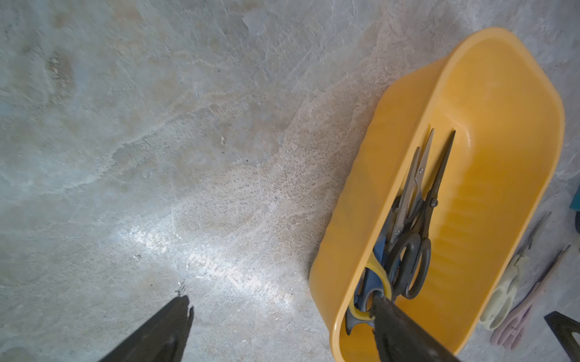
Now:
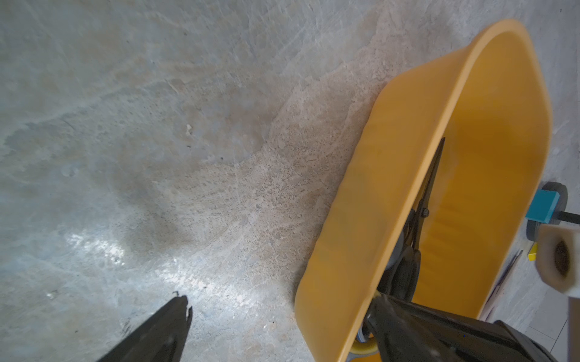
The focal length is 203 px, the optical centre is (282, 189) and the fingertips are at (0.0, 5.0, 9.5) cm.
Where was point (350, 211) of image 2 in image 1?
[352, 200]
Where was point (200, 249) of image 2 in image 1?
[232, 230]
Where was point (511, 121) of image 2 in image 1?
[520, 111]
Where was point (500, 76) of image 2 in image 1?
[498, 72]
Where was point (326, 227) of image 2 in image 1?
[335, 215]
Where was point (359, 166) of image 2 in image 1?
[361, 162]
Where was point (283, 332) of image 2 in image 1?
[301, 303]
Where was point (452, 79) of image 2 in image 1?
[430, 86]
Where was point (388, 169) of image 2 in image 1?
[381, 164]
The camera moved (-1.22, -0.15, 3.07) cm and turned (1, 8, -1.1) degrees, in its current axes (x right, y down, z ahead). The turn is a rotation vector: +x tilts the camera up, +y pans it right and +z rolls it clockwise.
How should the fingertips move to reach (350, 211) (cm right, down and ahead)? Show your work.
Match in image 1: (352, 200)
Lens distortion: small
Corrected for the turn = (352, 200) rotated by (-1, -8, 1.1) degrees = (321, 204)
Parallax in x = 321 − 350 = -29 px
Pixels from centre = 321 − 282 = 39 px
Depth = (focal length × move right − pixels from centre × move ahead) / parallax = (203 × (-1.22) − 39 × 3.07) / (-29) = (-247.66 − 119.73) / (-29) = -367.39 / (-29) = 12.7 cm
Right of the camera = (x − centre x) × depth / focal length = (350 − 282) × 12.7 / 203 = 4.3 cm
Down from the camera = (y − centre y) × depth / focal length = (211 − 189) × 12.7 / 203 = 1.4 cm
From the fingertips = (right, down, depth) − fingertips = (4.3, 1.4, 12.7) − (0.0, 5.0, 9.5) = (4.3, -3.6, 3.2) cm
Would the fingertips close on that exact spot? no
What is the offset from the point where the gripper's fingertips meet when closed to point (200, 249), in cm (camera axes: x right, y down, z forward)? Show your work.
Match in image 1: (232, 230)
Lens distortion: small, but non-square pixels can throw off triangulation
Depth by eye ≈ 12.3 cm
Right of the camera ≈ -4.9 cm
Down from the camera ≈ 3.4 cm
From the fingertips = (right, down, depth) − fingertips = (-4.9, 3.4, 12.3) − (0.0, 5.0, 9.5) = (-4.9, -1.6, 2.8) cm
Would the fingertips close on that exact spot? no
